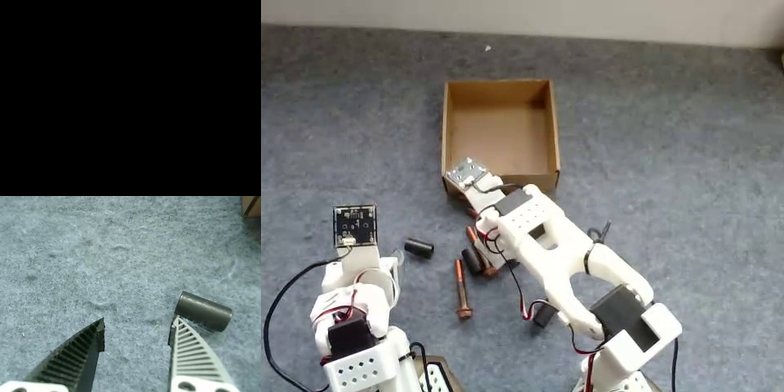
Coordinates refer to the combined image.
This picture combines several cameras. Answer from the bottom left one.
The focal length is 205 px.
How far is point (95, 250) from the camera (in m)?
0.186
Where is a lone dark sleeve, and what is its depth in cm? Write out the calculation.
Location: (202, 311)
Edges: (199, 323), (208, 300)
Apparent span = √((208 - 199)² + (323 - 300)²) = 25 px
Actual span ≈ 1.7 cm
Depth = focal length × actual span / apparent span = 205 × 1.7 / 25 = 13.9 cm
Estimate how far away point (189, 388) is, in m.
0.077
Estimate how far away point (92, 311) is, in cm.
17.1
